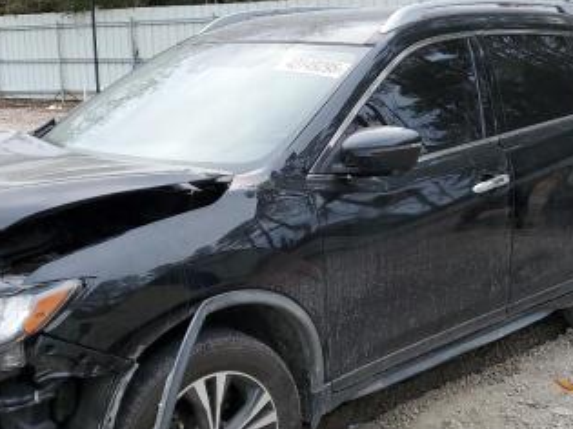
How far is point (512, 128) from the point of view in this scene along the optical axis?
444 cm

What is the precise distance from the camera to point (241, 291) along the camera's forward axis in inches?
129

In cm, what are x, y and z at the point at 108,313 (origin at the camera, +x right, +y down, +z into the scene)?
(-56, 31, 292)

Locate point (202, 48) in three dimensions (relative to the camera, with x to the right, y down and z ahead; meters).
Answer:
(-0.41, -0.81, 4.66)

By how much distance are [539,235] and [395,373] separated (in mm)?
1151

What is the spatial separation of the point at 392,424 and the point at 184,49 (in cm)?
213

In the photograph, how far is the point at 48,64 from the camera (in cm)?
2465

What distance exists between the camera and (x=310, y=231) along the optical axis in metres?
3.50

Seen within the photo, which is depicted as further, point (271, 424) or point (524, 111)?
point (524, 111)

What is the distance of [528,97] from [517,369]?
1.47m

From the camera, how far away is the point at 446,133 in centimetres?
413

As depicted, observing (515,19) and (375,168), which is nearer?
(375,168)

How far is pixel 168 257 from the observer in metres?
3.09

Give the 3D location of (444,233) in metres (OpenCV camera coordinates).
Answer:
(0.69, 0.08, 4.03)

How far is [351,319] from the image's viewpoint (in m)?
3.71

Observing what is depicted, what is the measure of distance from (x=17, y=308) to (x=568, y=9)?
364 centimetres

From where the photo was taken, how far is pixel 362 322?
3.76 metres

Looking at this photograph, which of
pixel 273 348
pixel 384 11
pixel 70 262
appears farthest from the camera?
pixel 384 11

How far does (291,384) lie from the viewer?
3455 millimetres

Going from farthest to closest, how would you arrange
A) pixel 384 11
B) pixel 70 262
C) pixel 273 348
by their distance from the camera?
pixel 384 11, pixel 273 348, pixel 70 262

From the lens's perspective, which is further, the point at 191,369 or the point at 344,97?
the point at 344,97

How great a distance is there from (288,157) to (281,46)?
0.89 meters

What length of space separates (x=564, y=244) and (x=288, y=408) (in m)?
2.03
